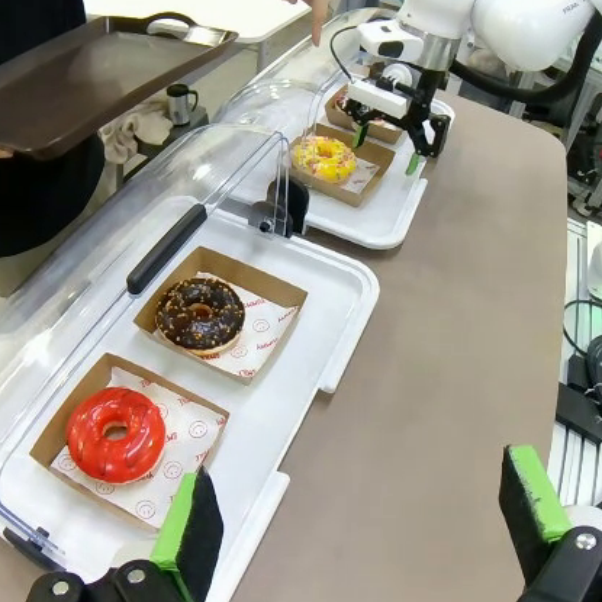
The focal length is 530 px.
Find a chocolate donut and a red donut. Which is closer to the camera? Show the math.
Chocolate donut: at (200, 312), depth ≈ 53.6 cm
Red donut: at (124, 460), depth ≈ 42.1 cm
Depths: 42.1 < 53.6
Answer: red donut
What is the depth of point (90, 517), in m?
0.41
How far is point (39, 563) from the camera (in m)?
0.35
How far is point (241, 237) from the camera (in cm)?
63.5
